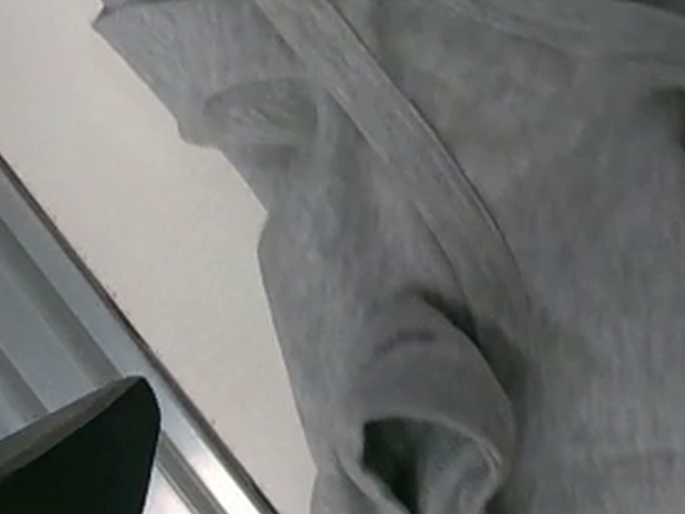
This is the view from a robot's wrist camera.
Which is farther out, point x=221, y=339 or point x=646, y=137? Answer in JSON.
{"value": "point x=221, y=339"}
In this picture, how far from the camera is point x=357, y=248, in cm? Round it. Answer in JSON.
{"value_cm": 25}
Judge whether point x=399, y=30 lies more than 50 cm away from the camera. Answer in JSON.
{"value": false}
